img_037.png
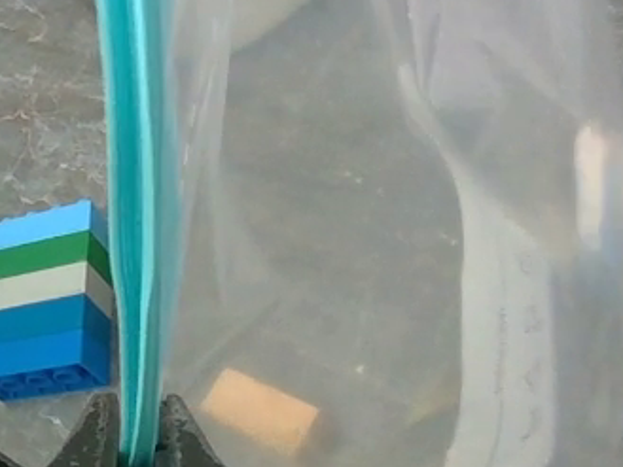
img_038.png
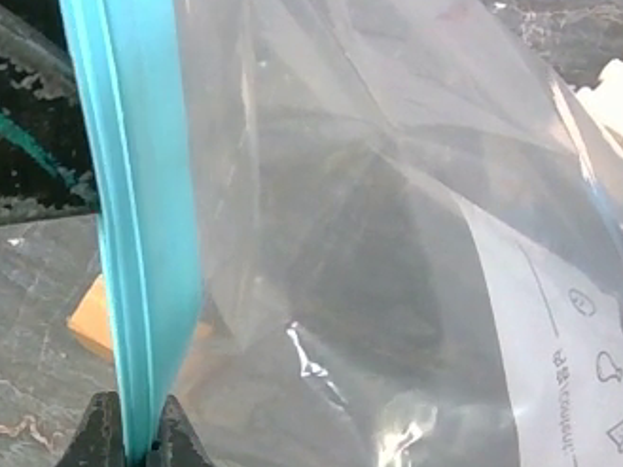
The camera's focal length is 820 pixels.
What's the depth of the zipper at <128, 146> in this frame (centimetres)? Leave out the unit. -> 9.5
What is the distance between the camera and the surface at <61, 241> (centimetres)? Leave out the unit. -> 33.2
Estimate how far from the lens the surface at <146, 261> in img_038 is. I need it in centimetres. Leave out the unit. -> 10.1
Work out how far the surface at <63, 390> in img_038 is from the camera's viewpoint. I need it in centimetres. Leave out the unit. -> 30.3
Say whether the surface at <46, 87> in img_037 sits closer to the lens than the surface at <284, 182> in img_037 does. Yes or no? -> no
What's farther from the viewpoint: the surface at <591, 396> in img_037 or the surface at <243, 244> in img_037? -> surface at <243, 244> in img_037
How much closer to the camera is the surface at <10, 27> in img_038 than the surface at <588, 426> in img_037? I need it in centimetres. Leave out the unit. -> 25.6
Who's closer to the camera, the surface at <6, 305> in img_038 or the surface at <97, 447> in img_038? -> surface at <97, 447> in img_038
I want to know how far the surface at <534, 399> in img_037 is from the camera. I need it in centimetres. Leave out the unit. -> 35.8
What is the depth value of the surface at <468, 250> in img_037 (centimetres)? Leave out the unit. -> 40.4
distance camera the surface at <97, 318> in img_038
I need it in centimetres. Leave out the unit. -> 29.0
